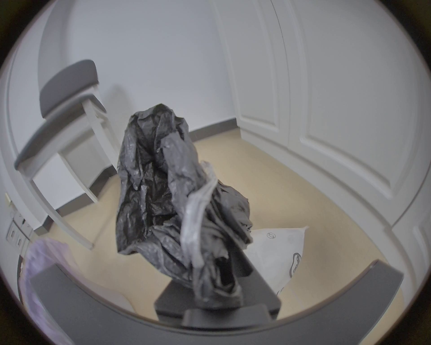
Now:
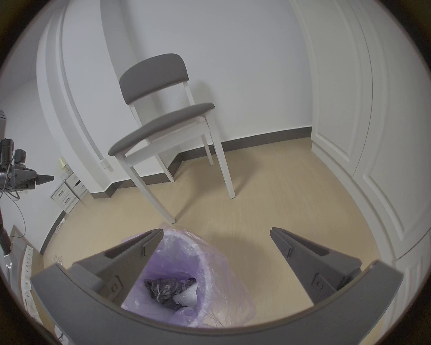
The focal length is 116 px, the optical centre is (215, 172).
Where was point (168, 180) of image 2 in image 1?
[91, 202]
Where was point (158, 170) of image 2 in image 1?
[78, 190]
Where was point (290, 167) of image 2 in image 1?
[216, 158]
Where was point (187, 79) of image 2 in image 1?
[97, 82]
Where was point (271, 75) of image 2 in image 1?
[188, 69]
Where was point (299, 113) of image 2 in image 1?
[224, 104]
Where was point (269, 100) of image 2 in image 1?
[188, 95]
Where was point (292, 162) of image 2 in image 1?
[219, 153]
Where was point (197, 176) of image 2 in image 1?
[119, 191]
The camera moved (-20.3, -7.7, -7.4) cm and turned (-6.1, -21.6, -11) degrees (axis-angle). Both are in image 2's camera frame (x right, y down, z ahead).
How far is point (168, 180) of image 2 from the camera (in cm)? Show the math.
Match in image 1: (91, 202)
Lens distortion: too large to triangulate
Depth: about 86.1 cm
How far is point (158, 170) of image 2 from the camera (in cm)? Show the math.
Match in image 1: (78, 190)
Lens distortion: too large to triangulate
Depth: about 81.0 cm
